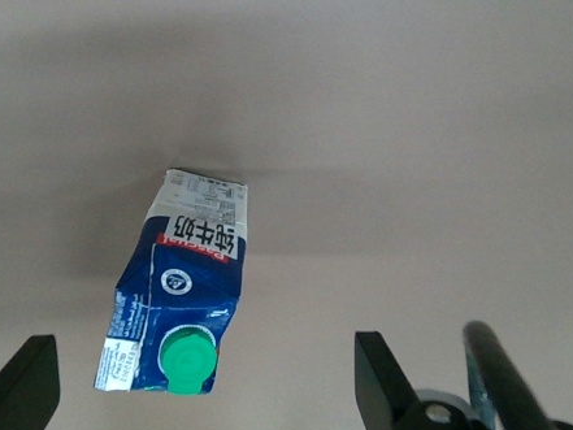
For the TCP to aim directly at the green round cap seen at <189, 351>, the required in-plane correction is 0.016 m to the left and 0.059 m down.
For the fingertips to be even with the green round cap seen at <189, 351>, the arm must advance 0.106 m.
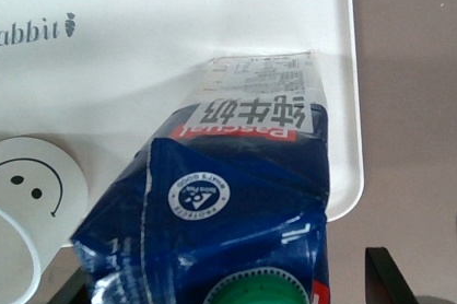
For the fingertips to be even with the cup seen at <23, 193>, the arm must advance 0.103 m.
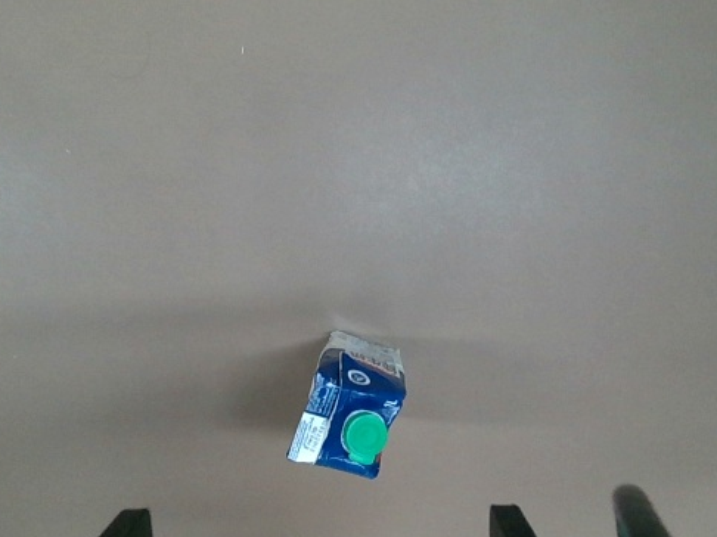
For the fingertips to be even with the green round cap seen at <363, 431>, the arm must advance 0.235 m.
